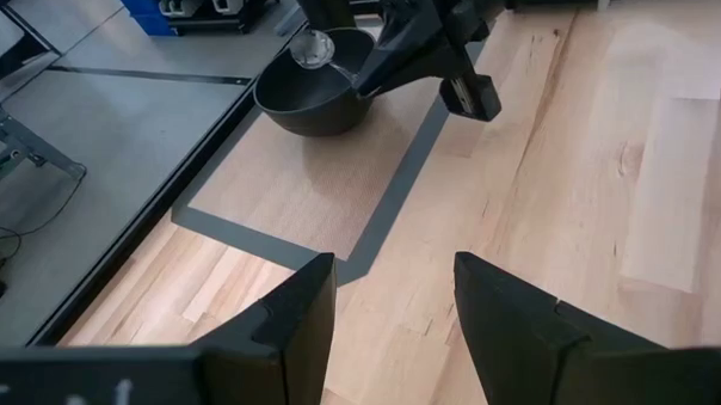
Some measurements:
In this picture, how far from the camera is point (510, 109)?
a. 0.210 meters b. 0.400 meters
b.
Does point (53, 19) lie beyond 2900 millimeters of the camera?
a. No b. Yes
b.
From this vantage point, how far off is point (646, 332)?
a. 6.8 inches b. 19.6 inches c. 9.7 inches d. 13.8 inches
c.
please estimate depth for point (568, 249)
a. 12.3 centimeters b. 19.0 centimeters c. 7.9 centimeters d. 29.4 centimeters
d.
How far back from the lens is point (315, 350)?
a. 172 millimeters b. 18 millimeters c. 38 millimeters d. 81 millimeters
d.
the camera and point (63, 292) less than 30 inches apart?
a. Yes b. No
b.
